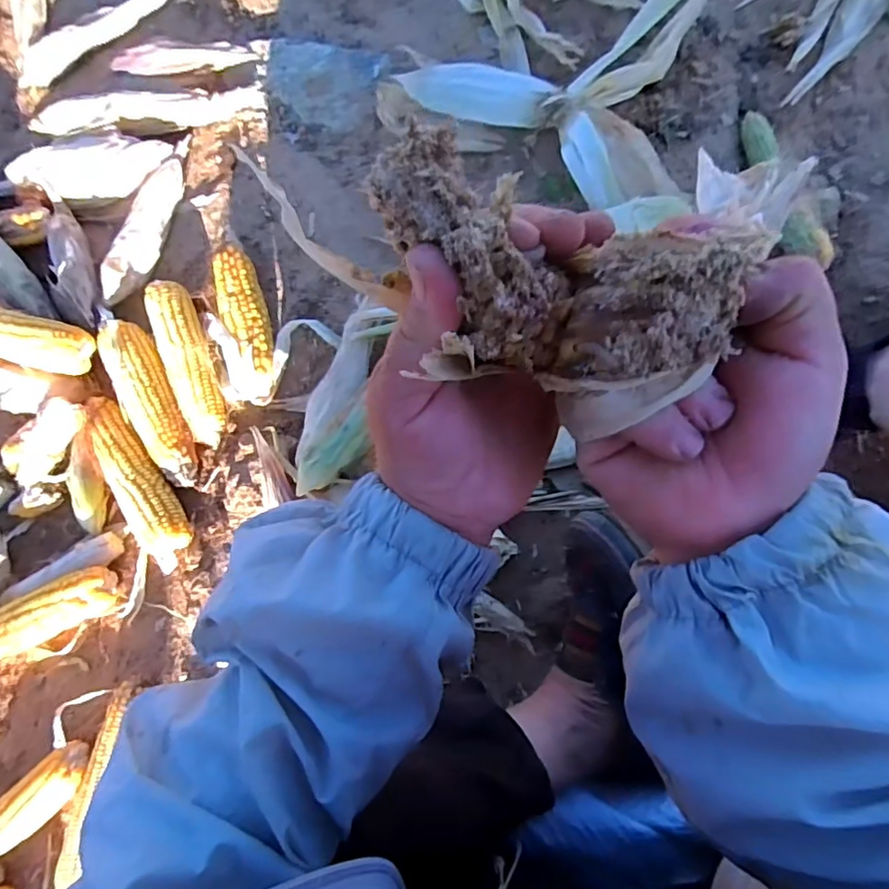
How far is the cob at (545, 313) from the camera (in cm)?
17.6
